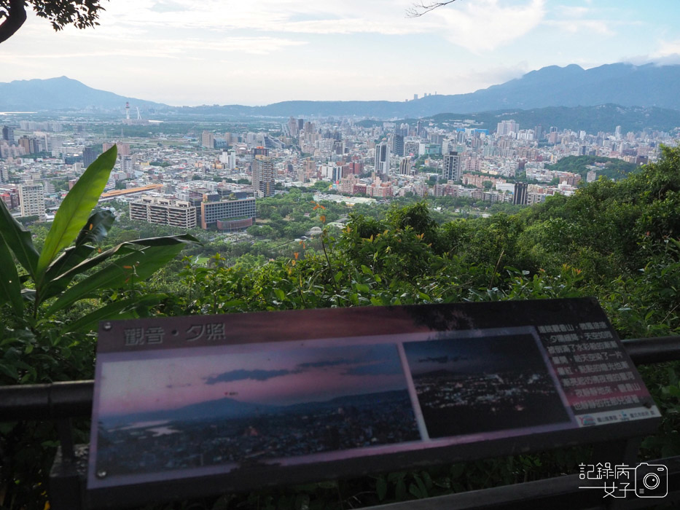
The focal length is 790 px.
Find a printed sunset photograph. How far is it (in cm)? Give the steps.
Position in the image: (248, 407)
Edges: (98, 422), (408, 394)
Apparent span = √((408 − 98)² + (422 − 394)²) = 311 px
Physical span ≈ 54.8 cm
Depth = focal length × physical span / apparent span = 790 × 54.8 / 311 = 139.2 cm
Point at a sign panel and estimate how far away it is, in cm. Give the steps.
Position in the image: (354, 390)
Edges: (96, 408), (634, 369)
Apparent span = √((634 − 96)² + (408 − 369)²) = 539 px
Physical span ≈ 99.1 cm
Depth = focal length × physical span / apparent span = 790 × 99.1 / 539 = 145.2 cm
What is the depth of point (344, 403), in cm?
143.0
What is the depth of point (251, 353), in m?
1.430
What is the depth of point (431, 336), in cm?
155.0
